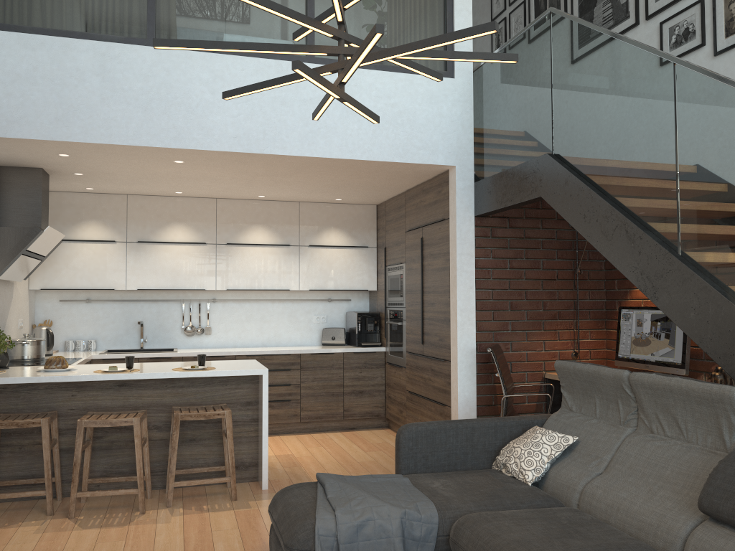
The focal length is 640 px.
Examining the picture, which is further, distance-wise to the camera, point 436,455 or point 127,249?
point 127,249

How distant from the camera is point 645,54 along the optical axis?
3276mm

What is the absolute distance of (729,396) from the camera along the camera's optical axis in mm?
2520

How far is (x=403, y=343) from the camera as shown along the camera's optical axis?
6.16 meters

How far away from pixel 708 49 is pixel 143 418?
14.9 feet

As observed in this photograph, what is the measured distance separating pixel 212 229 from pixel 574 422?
14.0ft

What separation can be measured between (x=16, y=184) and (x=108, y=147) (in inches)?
45.4

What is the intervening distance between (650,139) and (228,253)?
4404mm

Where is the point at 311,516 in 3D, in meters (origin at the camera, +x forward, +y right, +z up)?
(2.71, -0.24, -1.03)

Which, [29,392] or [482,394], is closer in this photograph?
[29,392]

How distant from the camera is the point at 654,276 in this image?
10.3 ft

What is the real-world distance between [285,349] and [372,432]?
1.23 meters

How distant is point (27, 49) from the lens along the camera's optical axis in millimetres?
4186

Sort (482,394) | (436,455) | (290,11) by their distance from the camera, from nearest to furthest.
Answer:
(290,11) → (436,455) → (482,394)

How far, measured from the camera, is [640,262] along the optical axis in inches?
127

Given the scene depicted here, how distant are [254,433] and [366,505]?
7.03ft

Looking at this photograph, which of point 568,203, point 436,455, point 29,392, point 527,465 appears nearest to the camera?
point 527,465

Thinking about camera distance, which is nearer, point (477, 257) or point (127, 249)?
point (477, 257)

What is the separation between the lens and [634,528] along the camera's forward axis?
2.61 metres

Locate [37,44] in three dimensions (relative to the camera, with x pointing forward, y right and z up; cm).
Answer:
(421, -218, 153)

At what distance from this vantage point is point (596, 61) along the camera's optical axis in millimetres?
3658

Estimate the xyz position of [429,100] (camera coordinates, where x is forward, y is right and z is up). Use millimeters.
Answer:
(4990, 487, 1376)

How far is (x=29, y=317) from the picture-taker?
6.07 meters
